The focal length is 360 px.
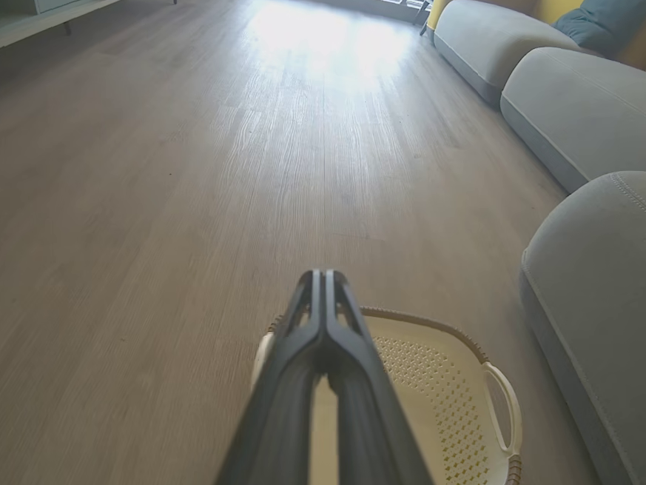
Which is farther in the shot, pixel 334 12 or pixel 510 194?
pixel 334 12

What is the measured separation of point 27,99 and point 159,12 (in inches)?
48.38

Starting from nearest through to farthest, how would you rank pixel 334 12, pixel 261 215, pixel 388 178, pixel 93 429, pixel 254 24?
1. pixel 93 429
2. pixel 261 215
3. pixel 388 178
4. pixel 254 24
5. pixel 334 12

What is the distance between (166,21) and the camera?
1.836m

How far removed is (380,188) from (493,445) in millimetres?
713

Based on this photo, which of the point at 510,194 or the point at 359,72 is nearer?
the point at 510,194

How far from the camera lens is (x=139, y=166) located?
90.2 centimetres

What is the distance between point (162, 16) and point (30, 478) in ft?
7.031

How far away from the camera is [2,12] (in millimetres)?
1024

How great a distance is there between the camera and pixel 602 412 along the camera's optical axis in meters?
0.478

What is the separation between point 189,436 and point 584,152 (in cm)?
127.4

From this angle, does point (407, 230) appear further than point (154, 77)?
No

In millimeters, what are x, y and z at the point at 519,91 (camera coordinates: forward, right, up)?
(1442, 807, 620)

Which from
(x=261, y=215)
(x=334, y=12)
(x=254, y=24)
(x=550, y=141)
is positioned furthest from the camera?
(x=334, y=12)

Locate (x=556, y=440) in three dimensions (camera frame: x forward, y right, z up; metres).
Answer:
(0.567, 0.377, -0.322)

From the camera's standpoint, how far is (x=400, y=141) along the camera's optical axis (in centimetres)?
126.3

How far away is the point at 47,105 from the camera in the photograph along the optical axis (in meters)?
1.044

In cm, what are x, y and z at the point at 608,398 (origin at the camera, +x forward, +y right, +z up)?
(47.1, 38.8, -21.3)

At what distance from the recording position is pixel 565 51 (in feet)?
4.430

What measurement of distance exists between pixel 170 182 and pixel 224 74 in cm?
76.7

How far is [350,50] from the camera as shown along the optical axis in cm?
200.8

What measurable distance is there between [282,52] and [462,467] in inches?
72.15

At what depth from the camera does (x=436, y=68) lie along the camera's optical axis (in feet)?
6.779
